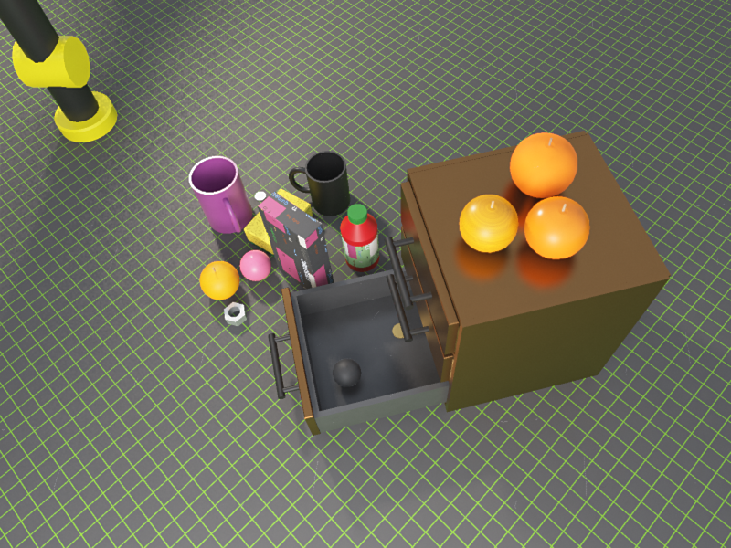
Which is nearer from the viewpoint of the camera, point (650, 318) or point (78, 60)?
point (650, 318)

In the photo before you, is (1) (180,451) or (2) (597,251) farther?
(1) (180,451)

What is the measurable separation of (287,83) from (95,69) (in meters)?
0.438

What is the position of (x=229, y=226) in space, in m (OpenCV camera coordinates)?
(-0.240, -0.083, 1.063)

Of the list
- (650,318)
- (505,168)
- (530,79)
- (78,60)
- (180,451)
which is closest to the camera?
(505,168)

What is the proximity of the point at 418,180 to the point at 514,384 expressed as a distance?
1.075 feet

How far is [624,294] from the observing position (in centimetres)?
66.6

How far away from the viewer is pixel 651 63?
4.063 feet

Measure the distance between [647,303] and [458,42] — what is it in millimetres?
816

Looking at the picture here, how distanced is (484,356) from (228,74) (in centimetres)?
89.1

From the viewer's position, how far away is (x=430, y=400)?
0.866 metres

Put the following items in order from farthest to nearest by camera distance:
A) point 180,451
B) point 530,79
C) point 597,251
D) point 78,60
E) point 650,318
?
point 530,79
point 78,60
point 650,318
point 180,451
point 597,251

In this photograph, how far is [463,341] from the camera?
673mm

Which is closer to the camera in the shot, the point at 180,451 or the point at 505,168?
the point at 505,168

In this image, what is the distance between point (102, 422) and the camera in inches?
35.88

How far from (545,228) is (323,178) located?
54.6cm

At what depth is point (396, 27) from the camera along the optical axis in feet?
4.404

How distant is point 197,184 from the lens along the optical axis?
40.77 inches

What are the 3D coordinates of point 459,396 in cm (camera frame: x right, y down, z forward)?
(13.1, 17.2, 84.0)

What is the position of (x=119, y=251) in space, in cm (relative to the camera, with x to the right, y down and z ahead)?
(-43.9, -4.0, 107.2)

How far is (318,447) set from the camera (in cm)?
87.4

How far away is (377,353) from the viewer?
0.933 meters

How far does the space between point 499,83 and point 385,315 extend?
0.584 metres
